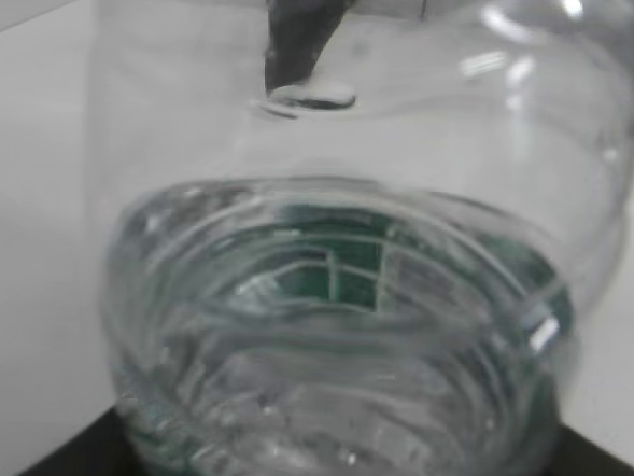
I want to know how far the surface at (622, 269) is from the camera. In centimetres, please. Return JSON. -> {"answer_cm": 24.3}
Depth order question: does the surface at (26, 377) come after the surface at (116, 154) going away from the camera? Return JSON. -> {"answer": false}
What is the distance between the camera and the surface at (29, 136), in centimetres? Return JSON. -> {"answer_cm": 30.9}
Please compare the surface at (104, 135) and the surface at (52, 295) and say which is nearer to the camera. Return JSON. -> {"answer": "surface at (52, 295)"}
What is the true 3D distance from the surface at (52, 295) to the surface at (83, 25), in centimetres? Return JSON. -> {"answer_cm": 42.4}
